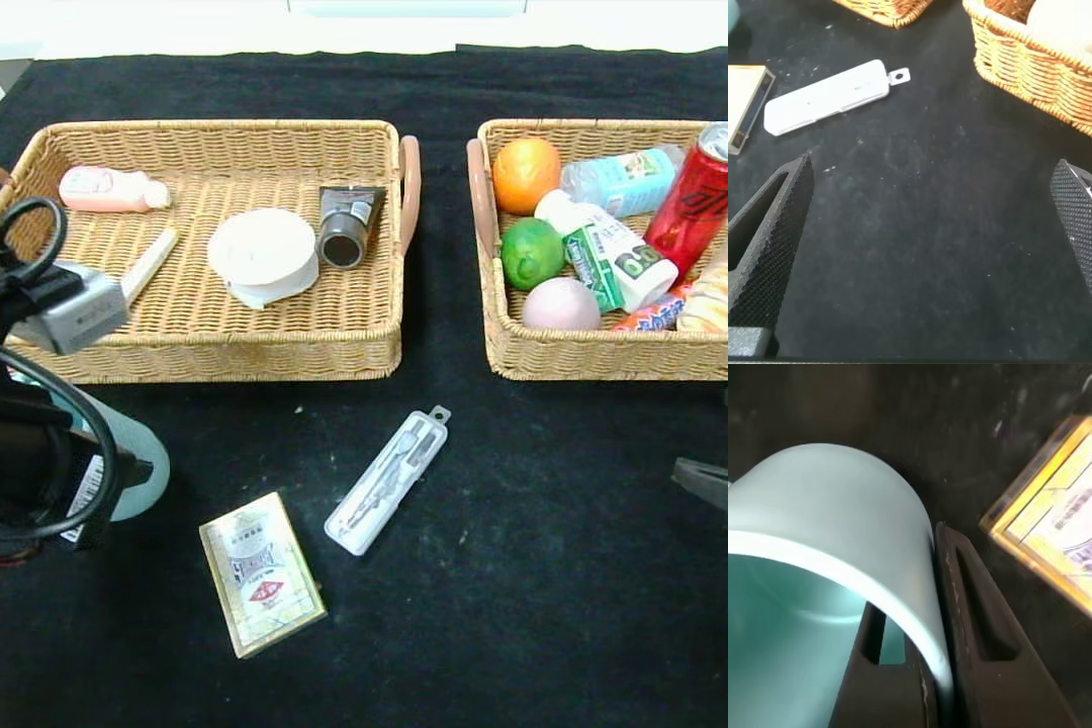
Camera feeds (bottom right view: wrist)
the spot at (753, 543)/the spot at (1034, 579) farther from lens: The spot at (1034, 579)
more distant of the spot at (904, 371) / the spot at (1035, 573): The spot at (1035, 573)
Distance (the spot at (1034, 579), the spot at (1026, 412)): 8 cm
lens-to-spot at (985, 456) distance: 18 cm
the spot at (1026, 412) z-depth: 17 cm
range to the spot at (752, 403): 16 cm
